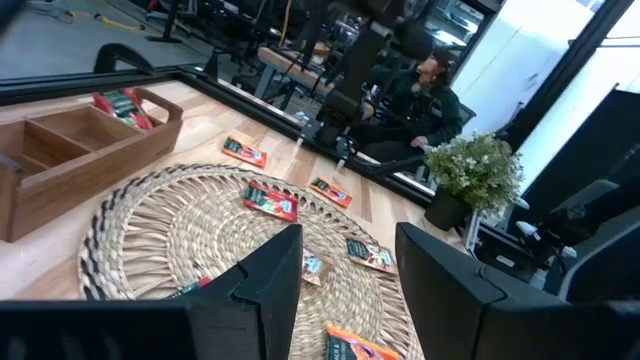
The red tea sachet at (263, 199) is out of line with the gripper, and to fix that it must be moved in the image to the right.
If the robot picked up the red tea sachet at (263, 199), it would carry it to the wooden divided tray at (72, 150) by moving it to the left in the frame.
the depth move for the wooden divided tray at (72, 150) to reach the red tea sachet at (263, 199), relative to the camera, is farther
